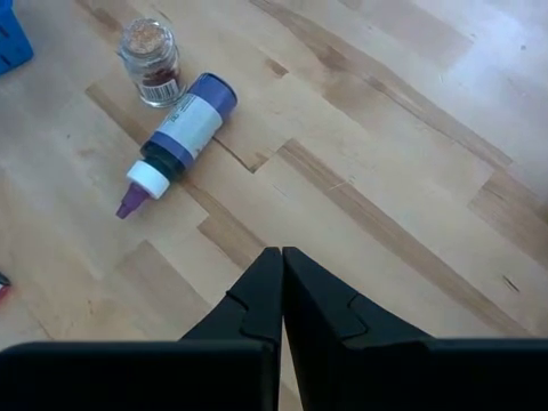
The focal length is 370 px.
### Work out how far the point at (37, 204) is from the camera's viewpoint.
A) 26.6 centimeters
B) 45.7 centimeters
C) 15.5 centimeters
A)

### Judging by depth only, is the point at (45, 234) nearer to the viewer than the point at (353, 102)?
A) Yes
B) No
A)

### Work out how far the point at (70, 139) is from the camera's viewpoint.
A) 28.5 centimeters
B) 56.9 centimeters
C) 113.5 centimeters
A)

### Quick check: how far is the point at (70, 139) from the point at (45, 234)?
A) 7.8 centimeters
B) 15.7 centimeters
A)

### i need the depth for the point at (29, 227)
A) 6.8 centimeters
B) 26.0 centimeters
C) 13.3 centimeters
B)

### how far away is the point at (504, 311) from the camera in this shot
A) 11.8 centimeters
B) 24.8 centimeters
B)

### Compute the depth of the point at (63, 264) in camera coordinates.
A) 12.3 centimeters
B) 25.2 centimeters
B)

